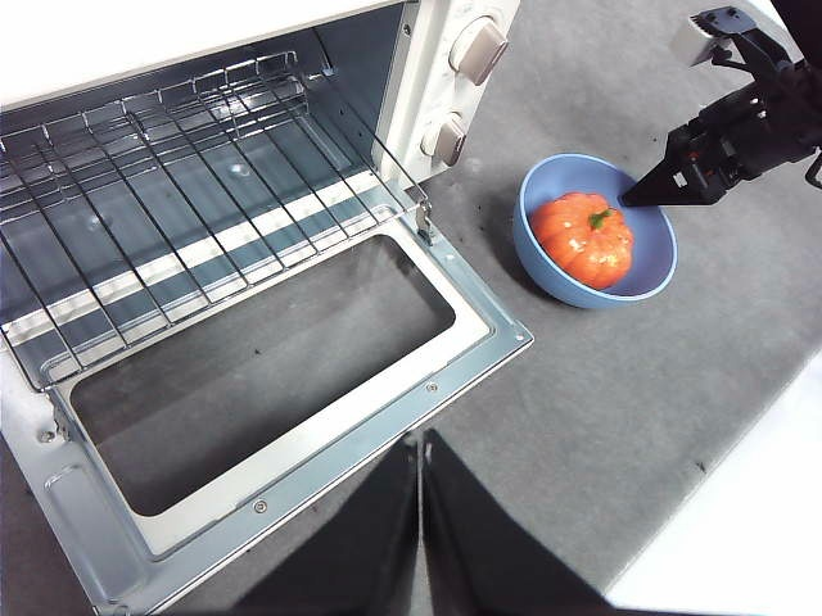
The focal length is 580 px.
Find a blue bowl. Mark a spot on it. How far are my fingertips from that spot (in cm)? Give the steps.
Where the fingertips would meet: pixel (425, 448), depth ≈ 12.3 cm
Blue bowl: pixel (560, 173), depth ≈ 50.2 cm
Ahead = object depth − fingertip depth = 50.2 − 12.3 = 37.9 cm
Right of the fingertips ≈ 11.9 cm
Down from the fingertips ≈ -14.6 cm
Straight-line distance = √(ahead² + right² + down²) = √(37.9² + 11.9² + (-14.6)²) = 42.3 cm
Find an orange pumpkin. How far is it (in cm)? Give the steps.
Pixel: (583, 234)
Edges: (558, 199), (620, 279)
Span in pixels = √((620 − 558)² + (279 − 199)²) = 101 px
Physical span ≈ 8.2 cm
Distance = focal length × physical span ÷ span in pixels = 580 × 8.2 ÷ 101 = 47.1 cm
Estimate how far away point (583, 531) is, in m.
0.383
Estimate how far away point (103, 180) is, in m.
0.414
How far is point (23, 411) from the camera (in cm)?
30.7
